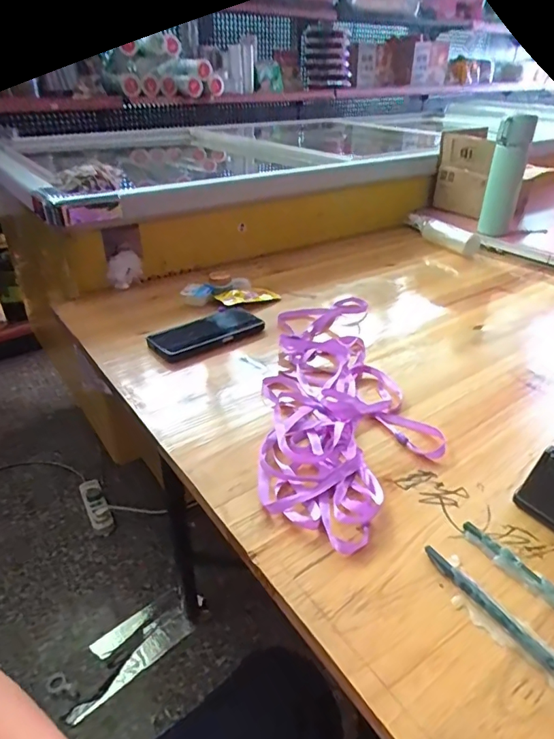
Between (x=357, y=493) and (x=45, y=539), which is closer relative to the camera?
(x=357, y=493)

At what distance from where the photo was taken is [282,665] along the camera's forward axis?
0.568m

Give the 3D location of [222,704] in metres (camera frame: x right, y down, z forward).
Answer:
(-0.062, 0.382, 0.555)

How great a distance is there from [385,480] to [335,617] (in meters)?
0.150

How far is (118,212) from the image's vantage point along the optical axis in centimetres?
92.6

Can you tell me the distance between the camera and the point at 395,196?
4.310ft

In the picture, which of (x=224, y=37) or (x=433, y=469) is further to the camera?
(x=224, y=37)

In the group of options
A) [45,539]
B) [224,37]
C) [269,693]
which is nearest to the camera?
[269,693]

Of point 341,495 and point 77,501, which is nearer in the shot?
point 341,495

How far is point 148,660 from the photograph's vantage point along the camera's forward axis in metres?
1.052

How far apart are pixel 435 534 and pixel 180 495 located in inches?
42.56

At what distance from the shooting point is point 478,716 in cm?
29.7

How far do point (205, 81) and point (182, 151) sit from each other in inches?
13.66

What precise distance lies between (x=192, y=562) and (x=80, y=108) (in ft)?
5.071

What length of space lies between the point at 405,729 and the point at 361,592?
3.55 inches

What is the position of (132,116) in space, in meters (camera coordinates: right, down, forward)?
(-0.611, -1.068, 2.060)

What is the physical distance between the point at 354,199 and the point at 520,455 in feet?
3.003

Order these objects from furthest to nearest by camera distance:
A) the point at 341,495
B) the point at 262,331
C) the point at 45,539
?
the point at 45,539
the point at 262,331
the point at 341,495

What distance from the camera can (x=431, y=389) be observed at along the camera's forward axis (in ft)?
2.001

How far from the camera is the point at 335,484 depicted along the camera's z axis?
1.470 ft

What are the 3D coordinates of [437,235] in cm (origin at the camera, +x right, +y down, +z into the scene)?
(36.7, -30.7, 111.2)

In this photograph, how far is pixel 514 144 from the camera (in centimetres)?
98.3

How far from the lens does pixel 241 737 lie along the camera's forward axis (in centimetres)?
53.6
